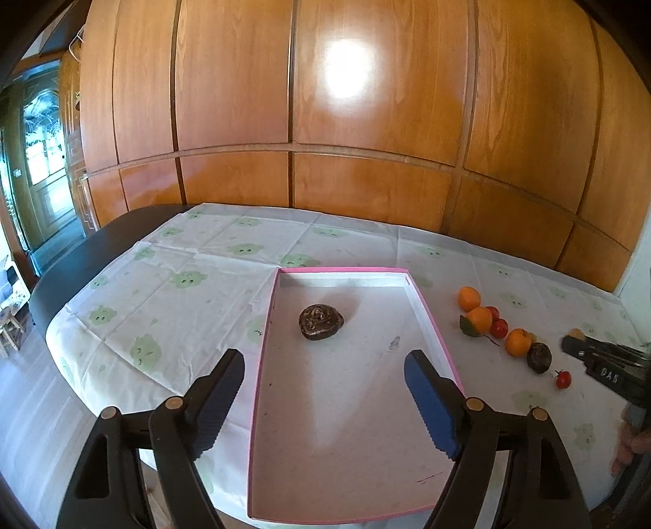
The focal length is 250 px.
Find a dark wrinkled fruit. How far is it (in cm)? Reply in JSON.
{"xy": [320, 322], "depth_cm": 27.2}
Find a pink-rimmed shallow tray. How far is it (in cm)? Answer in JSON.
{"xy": [342, 447], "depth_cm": 18.5}
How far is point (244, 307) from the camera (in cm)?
32.6
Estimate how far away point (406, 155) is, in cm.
47.3
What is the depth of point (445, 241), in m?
0.510
